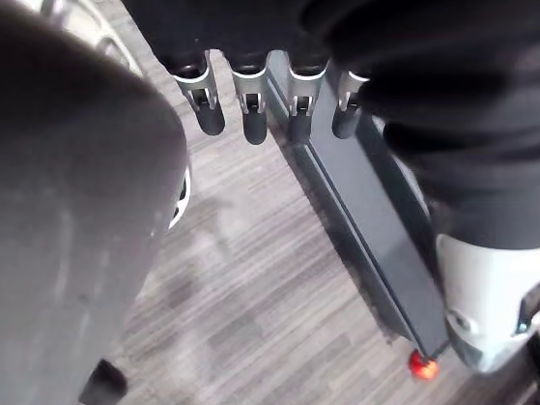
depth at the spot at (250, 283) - 0.629 m
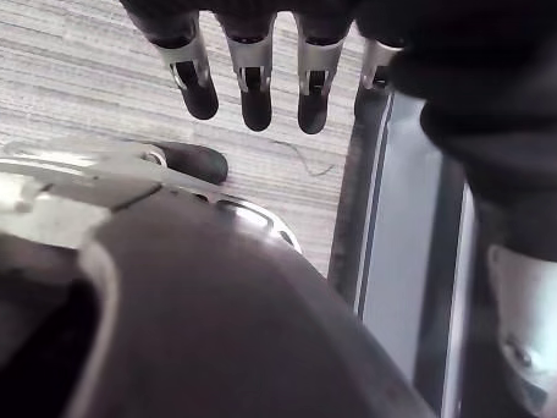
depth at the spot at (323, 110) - 0.196 m
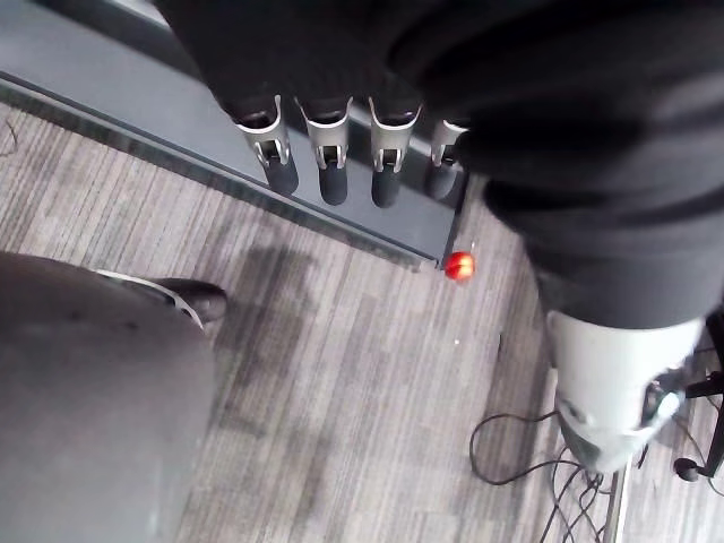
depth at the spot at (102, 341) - 0.174 m
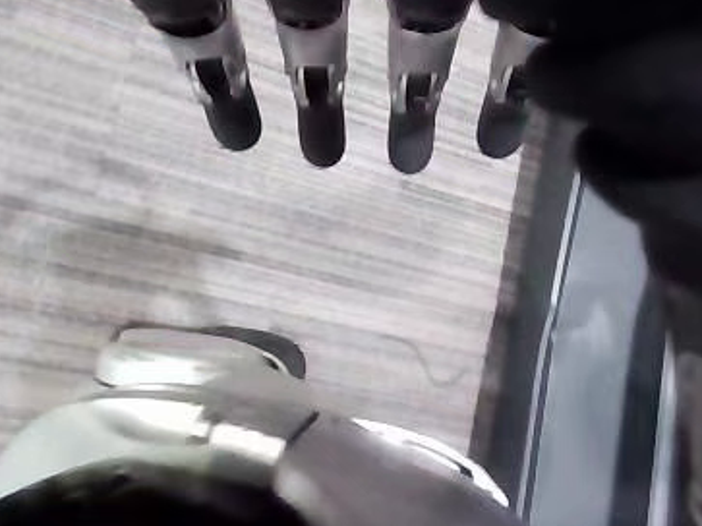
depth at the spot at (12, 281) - 0.581 m
